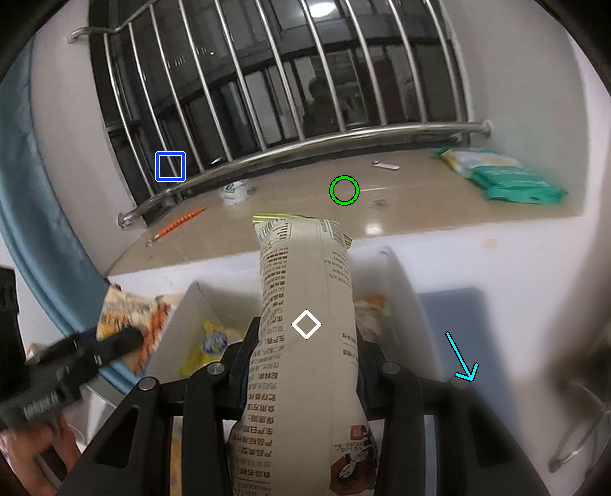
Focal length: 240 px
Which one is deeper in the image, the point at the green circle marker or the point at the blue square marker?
It would be the point at the blue square marker.

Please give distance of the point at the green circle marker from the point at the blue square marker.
Roughly 679 mm.

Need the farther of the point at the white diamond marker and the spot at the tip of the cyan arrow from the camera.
The spot at the tip of the cyan arrow, it's more distant.

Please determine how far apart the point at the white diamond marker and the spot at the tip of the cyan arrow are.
My estimate is 271 mm.

